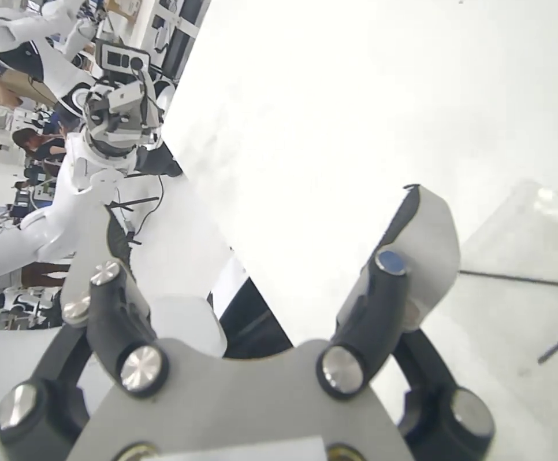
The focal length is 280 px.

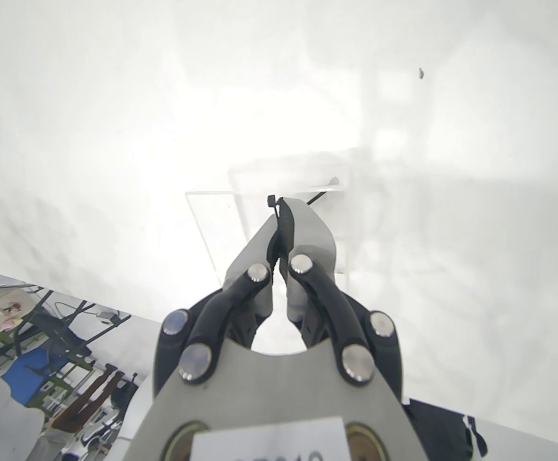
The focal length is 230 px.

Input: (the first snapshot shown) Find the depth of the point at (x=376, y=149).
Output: Looks like 26 centimetres.
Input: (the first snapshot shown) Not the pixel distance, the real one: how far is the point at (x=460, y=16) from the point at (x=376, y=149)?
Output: Close to 13 centimetres.
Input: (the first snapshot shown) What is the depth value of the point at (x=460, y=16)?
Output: That's 21 centimetres.
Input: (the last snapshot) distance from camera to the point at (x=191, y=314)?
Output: It's roughly 7 centimetres from the lens.
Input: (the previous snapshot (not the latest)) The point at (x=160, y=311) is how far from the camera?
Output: The depth is 51 centimetres.
